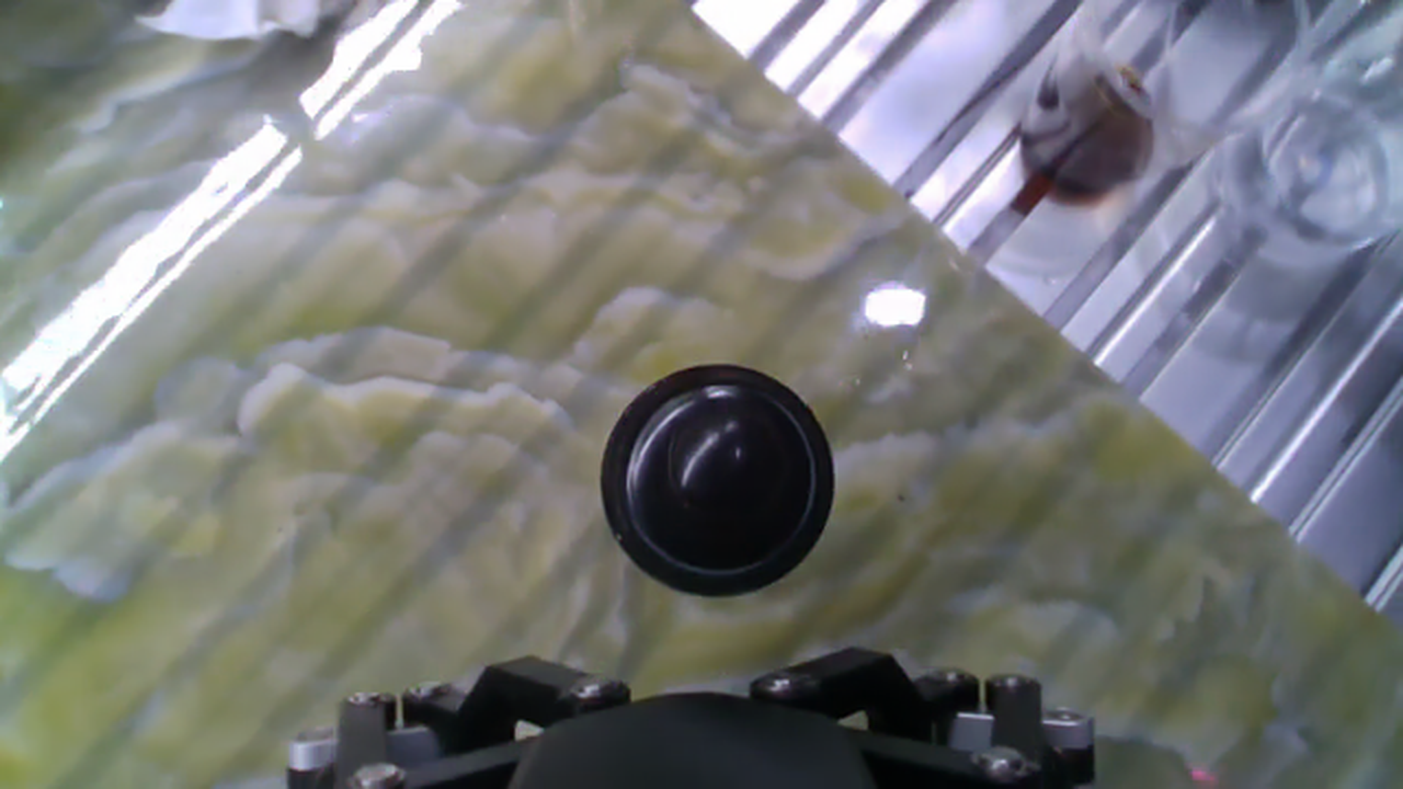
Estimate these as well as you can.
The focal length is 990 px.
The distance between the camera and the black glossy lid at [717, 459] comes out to 238 mm.
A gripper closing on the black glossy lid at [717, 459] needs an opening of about 63 mm.
